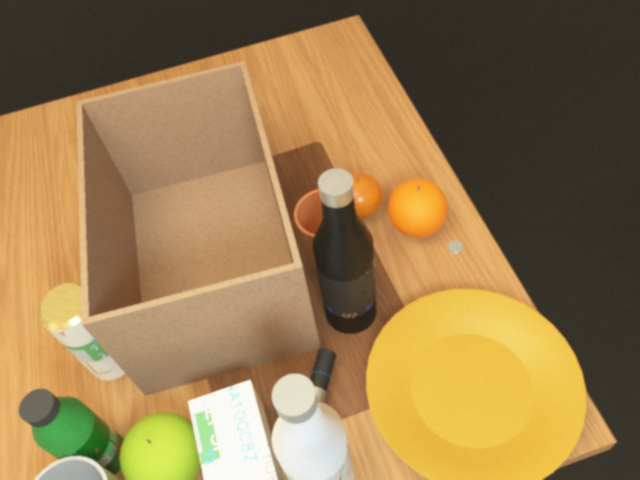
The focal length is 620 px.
**Question:** I wonder if the spot at pixel (491, 375) is further away from the camera than the bottle located at (308, 433). Yes or no?
**Answer:** yes

**Question:** In terms of distance to the camera, which is greater: the plate located at (475, 388) or the spot at pixel (207, 475)?
**Answer:** The plate located at (475, 388) is further.

**Question:** How much distance separates the camera from the spot at pixel (154, 464)?
**Answer:** Its depth is about 569 mm.

**Question:** How far is the spot at pixel (327, 126) from me, looking through this camera?
**Answer:** I'd say 893 mm.

**Question:** distance camera the spot at pixel (132, 206)
**Answer:** Around 833 mm.

**Question:** Relative to the spot at pixel (549, 405), how far back does the spot at pixel (213, 269) sit?
**Answer:** By about 142 mm.

**Question:** how far apart the plate located at (475, 388) and the bottle located at (308, 433)
**Answer:** ~261 mm

